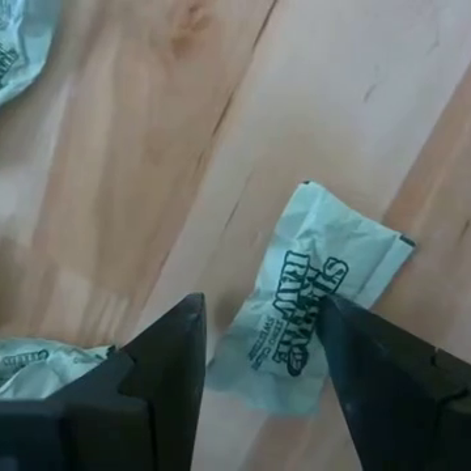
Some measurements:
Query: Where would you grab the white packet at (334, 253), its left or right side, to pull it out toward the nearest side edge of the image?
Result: right
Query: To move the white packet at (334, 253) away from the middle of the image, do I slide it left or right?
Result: right
